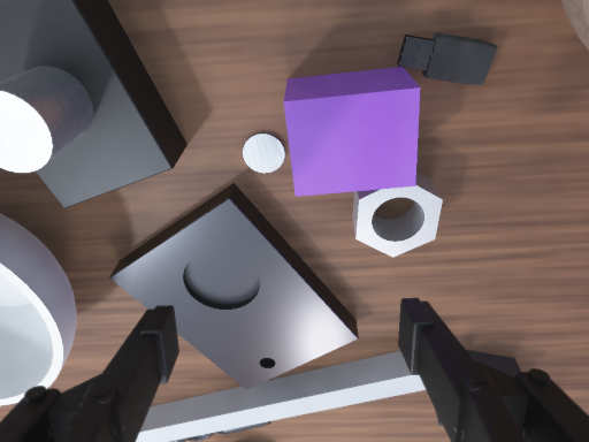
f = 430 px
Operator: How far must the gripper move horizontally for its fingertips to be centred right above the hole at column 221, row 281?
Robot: Roughly 5.9 centimetres
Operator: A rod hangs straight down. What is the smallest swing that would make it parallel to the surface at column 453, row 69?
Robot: Roughly 90 deg
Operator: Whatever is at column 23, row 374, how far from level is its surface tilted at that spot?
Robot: Roughly 79 deg
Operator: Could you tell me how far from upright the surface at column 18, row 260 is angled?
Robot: Roughly 4 deg
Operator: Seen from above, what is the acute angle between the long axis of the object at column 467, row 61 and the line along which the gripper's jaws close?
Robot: Roughly 9 deg
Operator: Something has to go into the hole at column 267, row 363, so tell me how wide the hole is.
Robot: Roughly 1.0 centimetres
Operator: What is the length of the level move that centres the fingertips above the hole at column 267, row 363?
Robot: Roughly 11.1 centimetres
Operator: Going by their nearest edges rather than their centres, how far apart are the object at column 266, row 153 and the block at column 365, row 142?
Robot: Roughly 0.5 centimetres
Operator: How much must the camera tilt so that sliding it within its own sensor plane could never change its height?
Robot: Roughly 33 deg
